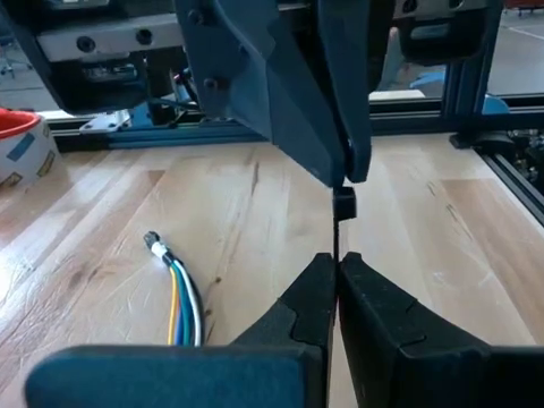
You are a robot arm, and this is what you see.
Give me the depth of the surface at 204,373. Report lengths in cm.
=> Close to 4 cm.
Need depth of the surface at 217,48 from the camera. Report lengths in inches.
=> I'd estimate 4 in.
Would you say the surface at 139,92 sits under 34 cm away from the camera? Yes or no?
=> yes
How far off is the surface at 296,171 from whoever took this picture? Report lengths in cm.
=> 36 cm, roughly.
